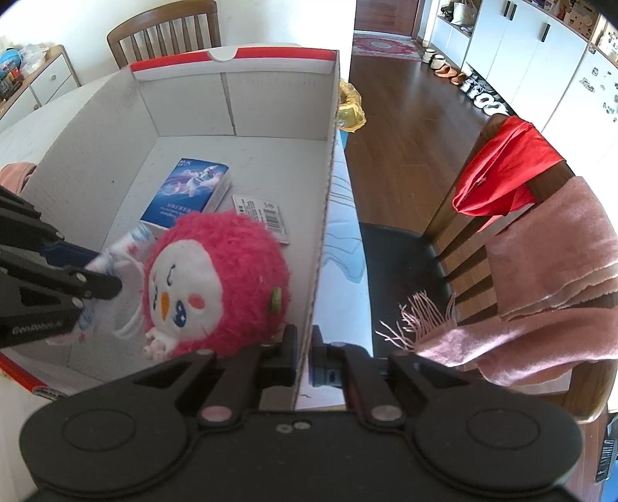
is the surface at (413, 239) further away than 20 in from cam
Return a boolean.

True

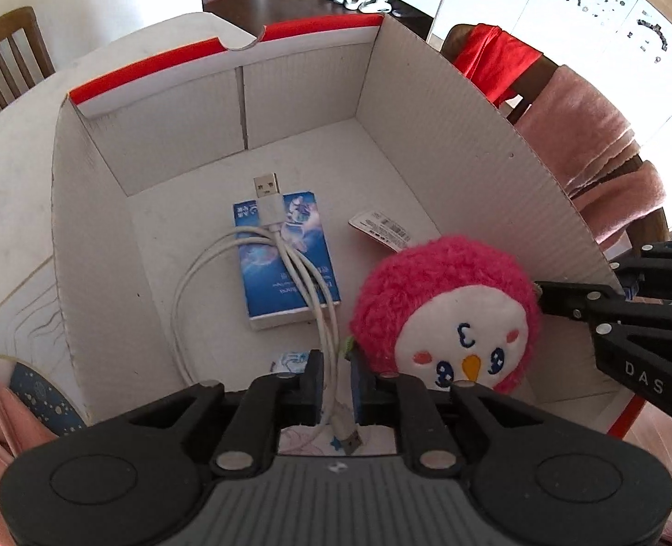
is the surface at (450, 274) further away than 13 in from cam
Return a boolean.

False

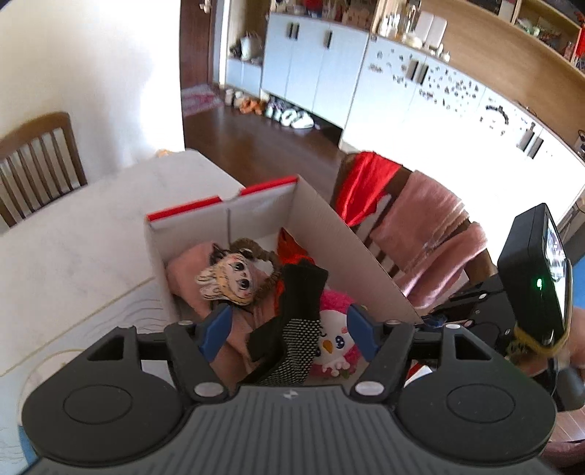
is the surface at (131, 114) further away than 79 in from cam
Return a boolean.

False

